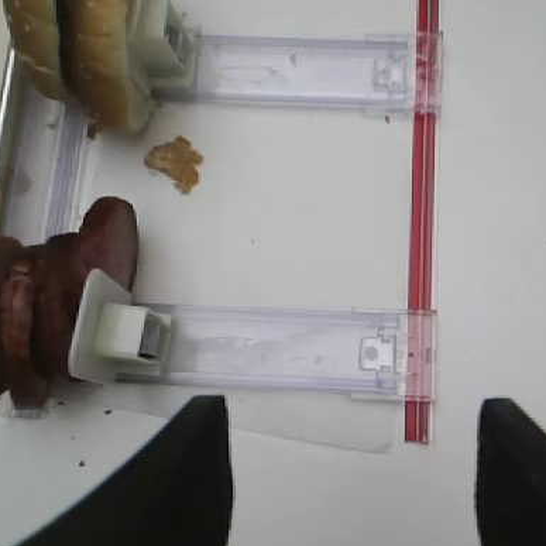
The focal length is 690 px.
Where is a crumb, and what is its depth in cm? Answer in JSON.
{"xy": [174, 158], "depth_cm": 31.7}
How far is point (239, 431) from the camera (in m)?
0.288
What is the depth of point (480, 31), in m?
0.330
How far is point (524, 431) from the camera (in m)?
0.105
